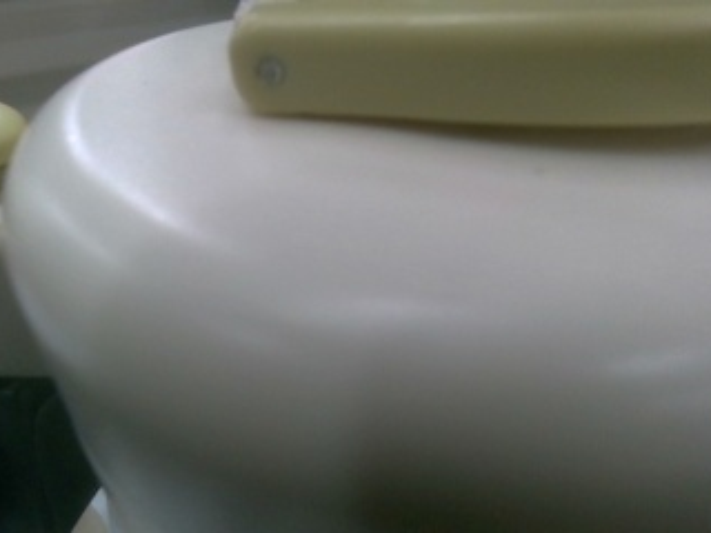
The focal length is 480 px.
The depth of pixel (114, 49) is 1.20 m.
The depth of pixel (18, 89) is 1.09 m.
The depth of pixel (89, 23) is 1.13 m.
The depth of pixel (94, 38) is 1.16 m.
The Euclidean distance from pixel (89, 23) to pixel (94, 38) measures 0.04 m.
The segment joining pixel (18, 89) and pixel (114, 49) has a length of 0.26 m.
